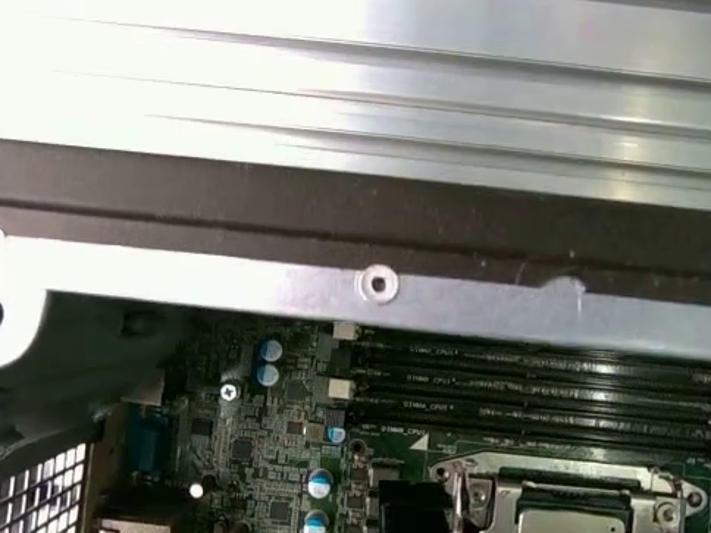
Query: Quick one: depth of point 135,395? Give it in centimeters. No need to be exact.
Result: Point 135,395 has a depth from the camera of 20 cm.
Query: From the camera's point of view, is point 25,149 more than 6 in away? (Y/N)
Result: N
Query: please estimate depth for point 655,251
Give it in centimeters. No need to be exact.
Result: From the viewpoint of this photo, point 655,251 is 7 cm away.
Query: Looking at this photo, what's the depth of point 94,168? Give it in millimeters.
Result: From where the picture was taken, point 94,168 is about 73 mm away.
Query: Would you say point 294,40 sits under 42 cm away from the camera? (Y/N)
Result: Y
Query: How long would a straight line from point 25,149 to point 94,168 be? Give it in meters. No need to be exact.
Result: A straight line from point 25,149 to point 94,168 would be 0.01 m long.
